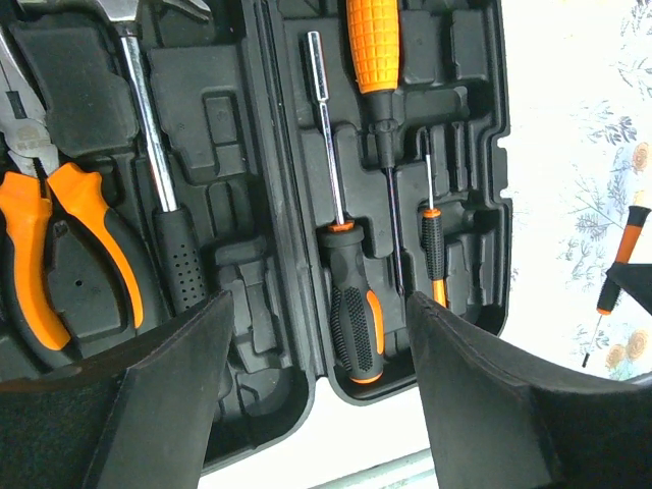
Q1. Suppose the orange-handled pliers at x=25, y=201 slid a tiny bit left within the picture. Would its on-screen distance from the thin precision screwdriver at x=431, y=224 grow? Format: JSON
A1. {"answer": "yes"}

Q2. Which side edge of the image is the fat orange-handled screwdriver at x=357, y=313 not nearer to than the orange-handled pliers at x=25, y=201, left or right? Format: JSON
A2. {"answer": "left"}

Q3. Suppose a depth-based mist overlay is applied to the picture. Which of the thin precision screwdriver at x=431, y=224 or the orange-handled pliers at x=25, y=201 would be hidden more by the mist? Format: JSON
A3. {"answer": "the thin precision screwdriver"}

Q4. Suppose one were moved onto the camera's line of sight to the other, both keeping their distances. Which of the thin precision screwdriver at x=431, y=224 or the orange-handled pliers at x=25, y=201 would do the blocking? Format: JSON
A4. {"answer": "the orange-handled pliers"}

